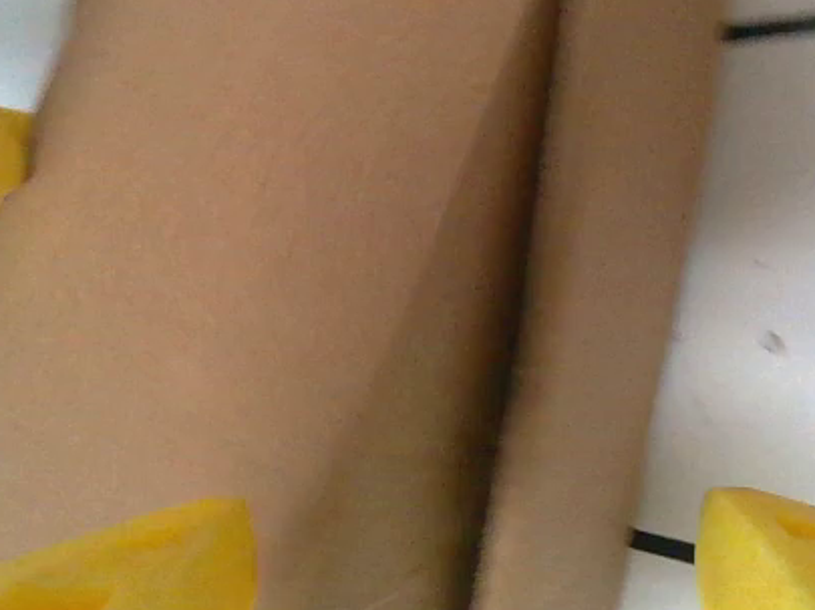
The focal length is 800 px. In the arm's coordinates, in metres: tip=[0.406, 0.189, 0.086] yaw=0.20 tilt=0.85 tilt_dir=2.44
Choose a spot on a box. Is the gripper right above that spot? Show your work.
Box: pixel (274, 194)
Where the gripper would land: (694, 467)
Gap right in the image ≈ -0.046 m
Gap up in the image ≈ 0.049 m
Image right, in the arm's axes = (cos(yaw), sin(yaw)) = (cos(0.20), sin(0.20)) = (0.980, 0.199)
Image up, in the arm's axes = (-sin(yaw), cos(yaw)) = (-0.199, 0.980)
Move = gap right × image right + gap up × image up = -0.046 × (0.980, 0.199) + 0.049 × (-0.199, 0.980) = (-0.055, 0.039) m
New position = tip + move = (0.406, 0.189) + (-0.055, 0.039) = (0.351, 0.228) m
Length of the move = √((-0.055)² + 0.039²) = 0.067 m
Lined up (within 0.02 m)? 0.067 ≥ 0.02, so no
